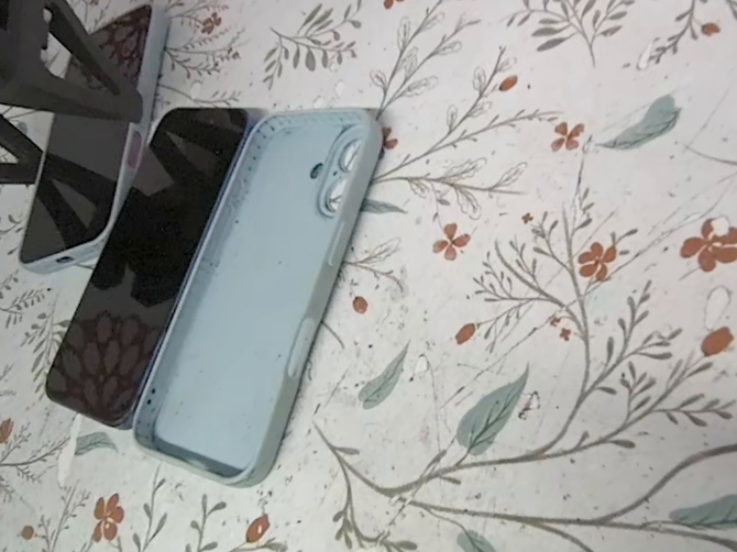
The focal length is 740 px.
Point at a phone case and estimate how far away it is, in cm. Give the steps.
Position in the image: (218, 396)
Edges: (193, 468), (318, 111)
Apparent size = sqrt((318 - 193)**2 + (468 - 111)**2) = 378 px
Actual size ~ 15.4 cm
Depth = focal length * actual size / apparent size = 740 * 15.4 / 378 = 30.1 cm
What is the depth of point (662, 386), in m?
0.215
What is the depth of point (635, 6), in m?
0.271
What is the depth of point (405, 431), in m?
0.252
